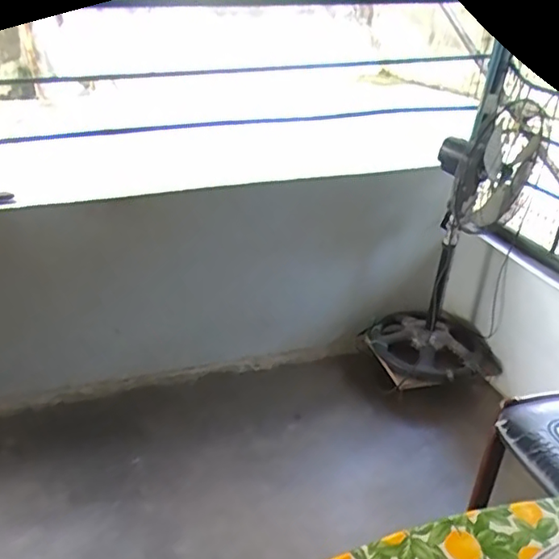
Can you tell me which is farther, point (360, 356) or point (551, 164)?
point (360, 356)

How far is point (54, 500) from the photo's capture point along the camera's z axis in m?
1.558

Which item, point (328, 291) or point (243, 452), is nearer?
point (243, 452)

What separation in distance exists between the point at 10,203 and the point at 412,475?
1.452 metres

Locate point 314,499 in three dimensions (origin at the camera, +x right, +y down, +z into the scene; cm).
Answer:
(10.1, 64.3, 162.0)

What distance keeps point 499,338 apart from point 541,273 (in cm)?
31.4

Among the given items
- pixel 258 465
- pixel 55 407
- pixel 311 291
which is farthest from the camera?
pixel 311 291

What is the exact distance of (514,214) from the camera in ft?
6.167

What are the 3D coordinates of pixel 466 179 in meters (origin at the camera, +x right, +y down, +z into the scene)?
(0.595, -0.318, 1.757)

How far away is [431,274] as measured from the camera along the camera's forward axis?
209.9 cm

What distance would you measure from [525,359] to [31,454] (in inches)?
64.14

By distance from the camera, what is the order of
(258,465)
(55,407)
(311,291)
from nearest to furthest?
(258,465)
(55,407)
(311,291)

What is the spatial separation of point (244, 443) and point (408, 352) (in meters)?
0.657

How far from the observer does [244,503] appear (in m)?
1.581

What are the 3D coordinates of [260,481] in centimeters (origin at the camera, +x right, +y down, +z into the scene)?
(-5.5, 60.6, 165.9)

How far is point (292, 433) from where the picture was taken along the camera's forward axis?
5.975 feet

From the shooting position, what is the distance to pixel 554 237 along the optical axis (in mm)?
1840

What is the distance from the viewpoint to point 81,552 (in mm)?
1424

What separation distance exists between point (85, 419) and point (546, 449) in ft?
4.346

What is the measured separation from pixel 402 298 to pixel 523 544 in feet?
4.830

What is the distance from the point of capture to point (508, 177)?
67.20 inches

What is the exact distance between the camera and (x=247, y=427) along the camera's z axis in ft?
6.024

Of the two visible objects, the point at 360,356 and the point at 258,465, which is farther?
the point at 360,356
